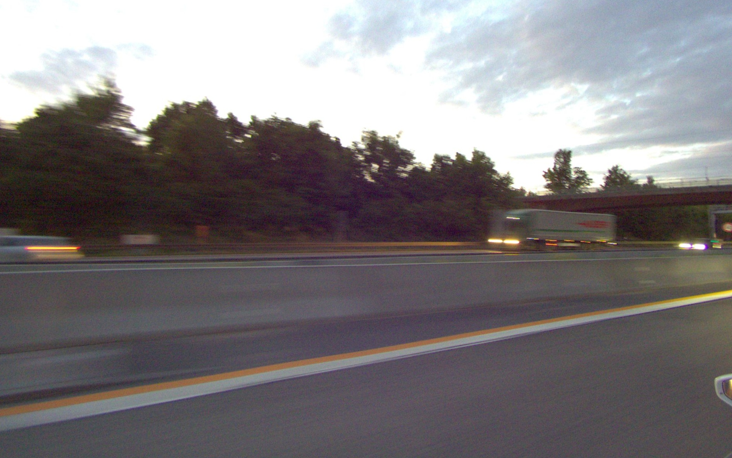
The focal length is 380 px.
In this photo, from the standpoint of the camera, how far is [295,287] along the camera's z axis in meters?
5.75

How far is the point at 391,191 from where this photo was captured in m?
42.5

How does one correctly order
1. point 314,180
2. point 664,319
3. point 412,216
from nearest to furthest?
point 664,319 → point 314,180 → point 412,216

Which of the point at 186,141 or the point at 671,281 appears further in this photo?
the point at 186,141

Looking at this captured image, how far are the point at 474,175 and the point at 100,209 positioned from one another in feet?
135

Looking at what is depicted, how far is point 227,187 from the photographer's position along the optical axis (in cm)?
3384

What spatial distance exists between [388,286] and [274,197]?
3151 cm

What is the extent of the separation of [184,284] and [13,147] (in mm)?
34062

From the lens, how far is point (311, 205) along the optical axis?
36639 mm

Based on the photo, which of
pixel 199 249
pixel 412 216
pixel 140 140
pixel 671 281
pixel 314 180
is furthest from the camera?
pixel 412 216

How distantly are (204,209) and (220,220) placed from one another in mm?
1588

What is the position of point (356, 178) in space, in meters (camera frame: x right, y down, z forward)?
(-1.13, -5.46, 43.30)

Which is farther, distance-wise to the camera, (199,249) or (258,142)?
(258,142)

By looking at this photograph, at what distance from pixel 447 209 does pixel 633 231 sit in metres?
41.7

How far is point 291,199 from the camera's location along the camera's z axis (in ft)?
123

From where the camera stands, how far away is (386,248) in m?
38.0

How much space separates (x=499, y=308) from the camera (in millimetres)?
7322

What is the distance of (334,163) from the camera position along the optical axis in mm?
38274

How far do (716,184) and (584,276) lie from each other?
177 feet

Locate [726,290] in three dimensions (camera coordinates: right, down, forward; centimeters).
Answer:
(990, 163, 1037)

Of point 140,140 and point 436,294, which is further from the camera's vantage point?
point 140,140

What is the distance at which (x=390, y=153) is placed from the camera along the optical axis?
44.0 m

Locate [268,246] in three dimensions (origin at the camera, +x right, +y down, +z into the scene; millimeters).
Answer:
(-7577, 1330, 29520)
